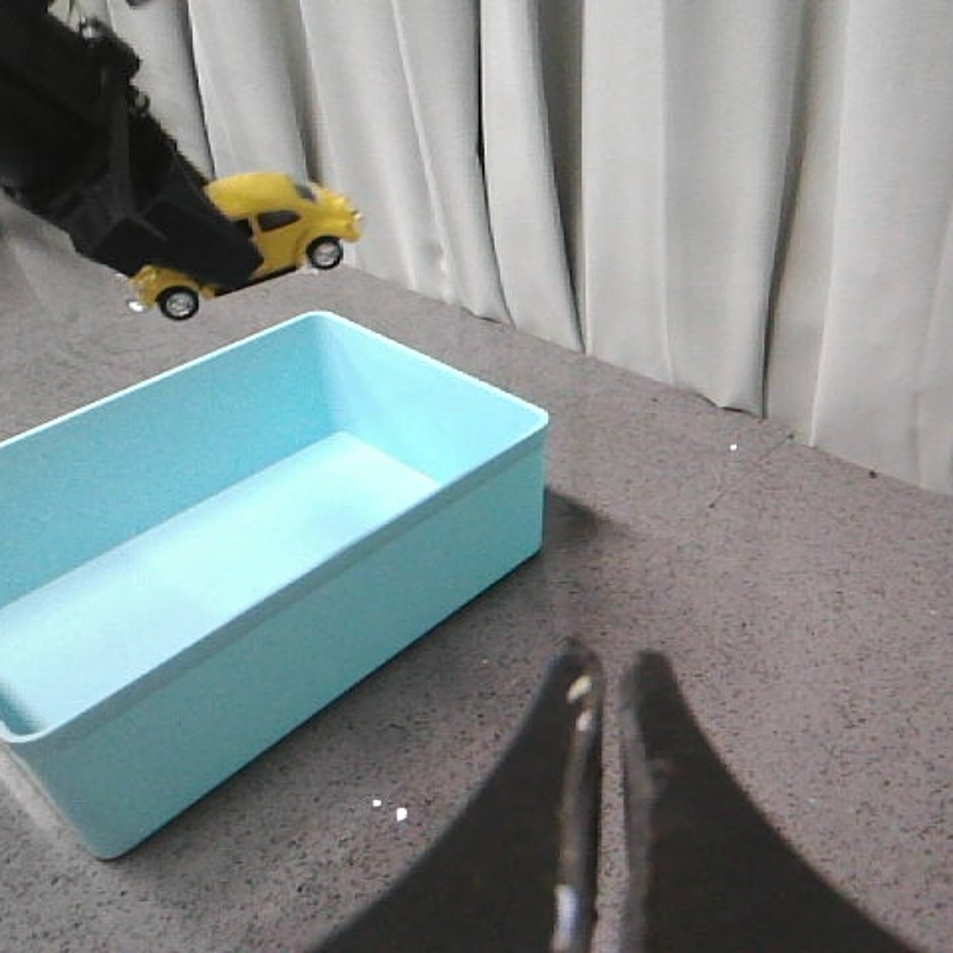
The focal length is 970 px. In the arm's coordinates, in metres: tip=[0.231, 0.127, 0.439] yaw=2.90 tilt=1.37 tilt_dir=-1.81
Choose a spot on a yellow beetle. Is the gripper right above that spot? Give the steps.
Yellow beetle: pixel (300, 223)
Where the gripper would land: below the image
Error right in the image ≈ -0.137 m
Error up in the image ≈ 0.357 m
Image right, in the arm's axes = (cos(yaw), sin(yaw)) = (cos(2.90), sin(2.90)) = (-0.971, 0.239)
Image up, in the arm's axes = (-sin(yaw), cos(yaw)) = (-0.239, -0.971)
Move = error right × image right + error up × image up = -0.137 × (-0.971, 0.239) + 0.357 × (-0.239, -0.971) = (0.048, -0.379) m
New position = tip + move = (0.231, 0.127) + (0.048, -0.379) = (0.279, -0.252) m
Length of the move = √(0.048² + (-0.379)²) = 0.382 m
Lined up (within 0.02 m)? 0.382 ≥ 0.02, so no
